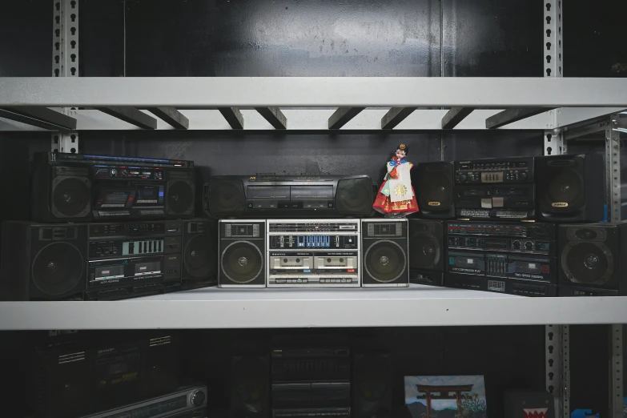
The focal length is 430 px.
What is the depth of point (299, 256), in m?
1.44
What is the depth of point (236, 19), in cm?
173.0
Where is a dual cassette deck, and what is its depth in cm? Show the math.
Location: (313, 253)
Edges: (267, 253), (359, 252)
Size in the image = √((359 − 267)² + (253 − 252)²) = 92 px
Real size ≈ 31.5 cm
Distance from the camera = focal length × real size / size in the image = 430 × 31.5 / 92 = 147.2 cm
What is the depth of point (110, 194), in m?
1.33
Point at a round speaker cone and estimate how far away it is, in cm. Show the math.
Location: (57, 268)
Edges: (42, 291), (73, 245)
Size in the image = √((73 − 42)² + (291 − 245)²) = 55 px
Real size ≈ 16.5 cm
Distance from the camera = focal length × real size / size in the image = 430 × 16.5 / 55 = 129.0 cm
